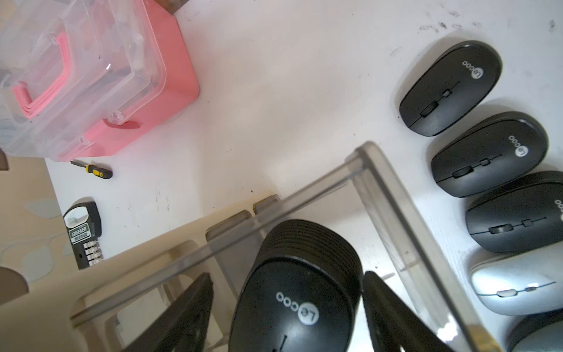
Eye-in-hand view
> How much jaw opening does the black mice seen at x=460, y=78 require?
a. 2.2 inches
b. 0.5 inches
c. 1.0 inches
a
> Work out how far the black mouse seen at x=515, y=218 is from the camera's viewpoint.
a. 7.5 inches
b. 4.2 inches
a
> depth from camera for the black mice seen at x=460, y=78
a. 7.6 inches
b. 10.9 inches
a
